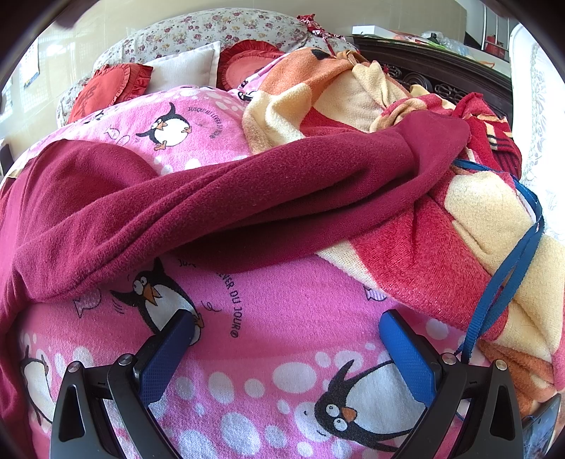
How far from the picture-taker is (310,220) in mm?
106

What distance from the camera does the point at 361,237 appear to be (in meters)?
0.10

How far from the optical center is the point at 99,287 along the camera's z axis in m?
0.08

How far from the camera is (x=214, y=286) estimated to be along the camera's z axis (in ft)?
0.35

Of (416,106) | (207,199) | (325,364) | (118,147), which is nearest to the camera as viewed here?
(207,199)

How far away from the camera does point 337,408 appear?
0.249 feet

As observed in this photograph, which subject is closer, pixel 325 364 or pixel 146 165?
pixel 325 364

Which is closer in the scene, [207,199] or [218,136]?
[207,199]

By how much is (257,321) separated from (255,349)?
0.01 m

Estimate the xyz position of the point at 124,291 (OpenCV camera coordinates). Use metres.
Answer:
(-0.084, 0.021, 0.090)

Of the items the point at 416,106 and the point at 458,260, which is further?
the point at 416,106

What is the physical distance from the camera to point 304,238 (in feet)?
0.35

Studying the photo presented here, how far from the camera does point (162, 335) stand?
0.256 ft

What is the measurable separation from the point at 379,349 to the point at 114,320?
5.20 inches

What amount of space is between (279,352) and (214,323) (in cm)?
3.5

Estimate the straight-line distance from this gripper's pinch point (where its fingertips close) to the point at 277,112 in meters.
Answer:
0.16

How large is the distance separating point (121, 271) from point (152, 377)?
0.135 feet

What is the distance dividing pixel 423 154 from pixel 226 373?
0.18 m

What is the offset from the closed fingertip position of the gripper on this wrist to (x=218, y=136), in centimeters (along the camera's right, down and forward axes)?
(-4.7, -11.6, 0.3)

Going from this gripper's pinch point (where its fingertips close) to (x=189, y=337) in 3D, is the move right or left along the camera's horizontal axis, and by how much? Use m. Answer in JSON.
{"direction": "left", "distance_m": 0.047}

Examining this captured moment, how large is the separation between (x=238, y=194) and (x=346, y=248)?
58 millimetres

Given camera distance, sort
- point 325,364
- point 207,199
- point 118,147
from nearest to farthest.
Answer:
point 207,199, point 325,364, point 118,147

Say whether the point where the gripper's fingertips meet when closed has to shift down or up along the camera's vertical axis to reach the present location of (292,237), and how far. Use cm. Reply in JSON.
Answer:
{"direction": "up", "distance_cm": 4.3}

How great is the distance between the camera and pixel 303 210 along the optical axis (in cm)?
9.6

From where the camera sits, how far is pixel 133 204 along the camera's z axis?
0.07m

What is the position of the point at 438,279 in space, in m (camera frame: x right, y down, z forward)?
(0.067, 0.012, 0.078)

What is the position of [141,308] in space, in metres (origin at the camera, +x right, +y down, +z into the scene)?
(-0.073, 0.030, 0.091)
